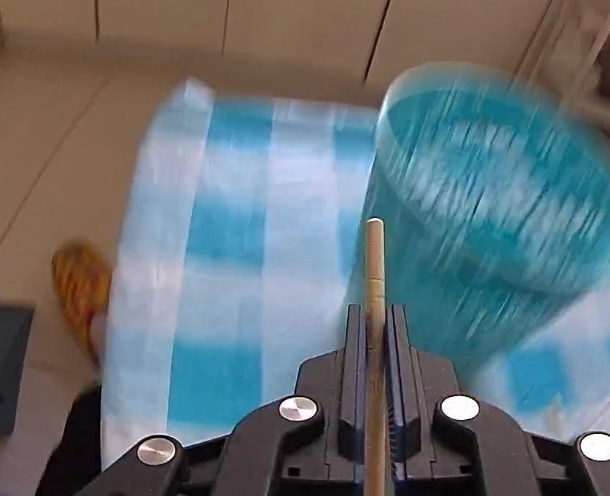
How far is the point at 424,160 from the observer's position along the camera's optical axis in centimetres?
25.1

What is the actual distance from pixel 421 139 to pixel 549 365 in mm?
205

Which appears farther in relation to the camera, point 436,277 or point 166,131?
point 166,131

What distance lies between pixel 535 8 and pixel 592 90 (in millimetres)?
253

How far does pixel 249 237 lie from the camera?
0.332m

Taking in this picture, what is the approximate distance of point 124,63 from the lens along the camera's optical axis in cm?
111.6

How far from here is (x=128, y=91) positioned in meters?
1.056

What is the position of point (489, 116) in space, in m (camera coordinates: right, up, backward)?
(0.105, 0.075, -0.236)

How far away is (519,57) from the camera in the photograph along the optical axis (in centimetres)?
96.1

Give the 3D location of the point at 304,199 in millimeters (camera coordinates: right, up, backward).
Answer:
(0, 39, -362)

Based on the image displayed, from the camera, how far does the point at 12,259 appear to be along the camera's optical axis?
740 mm

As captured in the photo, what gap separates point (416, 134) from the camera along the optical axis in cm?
23.2

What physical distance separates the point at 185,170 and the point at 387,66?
851mm

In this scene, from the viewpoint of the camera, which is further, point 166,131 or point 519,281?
point 166,131

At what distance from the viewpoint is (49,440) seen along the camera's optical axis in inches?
22.68

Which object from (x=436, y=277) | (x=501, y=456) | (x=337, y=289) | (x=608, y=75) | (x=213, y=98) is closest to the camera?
(x=501, y=456)

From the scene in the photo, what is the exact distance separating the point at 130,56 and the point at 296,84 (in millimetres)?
476

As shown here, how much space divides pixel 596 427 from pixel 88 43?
134.7 cm

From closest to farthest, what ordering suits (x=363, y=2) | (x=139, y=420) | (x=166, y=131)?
1. (x=139, y=420)
2. (x=166, y=131)
3. (x=363, y=2)

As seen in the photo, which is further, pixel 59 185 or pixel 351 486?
pixel 59 185

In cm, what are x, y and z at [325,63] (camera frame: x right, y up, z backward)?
(4.3, 45.8, -107.3)

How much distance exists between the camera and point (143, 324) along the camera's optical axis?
10.95 inches

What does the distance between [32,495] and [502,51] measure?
1310mm
